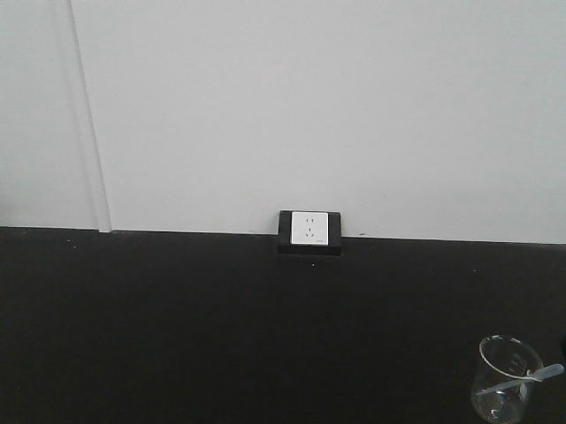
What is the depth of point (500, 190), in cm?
100.4
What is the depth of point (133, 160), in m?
1.019
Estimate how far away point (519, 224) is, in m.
1.034
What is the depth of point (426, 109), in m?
0.944
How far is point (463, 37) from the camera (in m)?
0.877
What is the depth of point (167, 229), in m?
1.087
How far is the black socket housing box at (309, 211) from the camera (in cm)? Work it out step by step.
Physical span: about 14.5 cm
Edges: (279, 211), (339, 211)
Apparent span = 339 - 279 = 60 px
Focal length: about 440 px
Distance = focal length * physical span / apparent span = 440 * 14.5 / 60 = 106.3 cm
